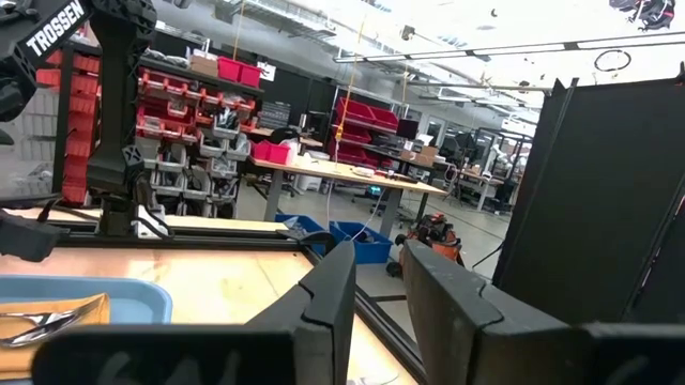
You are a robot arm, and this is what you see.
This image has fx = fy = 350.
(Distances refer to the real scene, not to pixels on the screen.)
Input: Could you work out the distance between the spot at (375, 159) and the spot at (145, 30)?
Output: about 4.30 m
Input: How far does the camera sit from the spot at (375, 159)?
Output: about 4.76 m
Input: For this image, is the spot at (116, 28) less than 0.2 m away from the camera? (yes/no)
Output: no
Input: What is the distance between the camera and the spot at (145, 30)?
Output: about 0.52 m
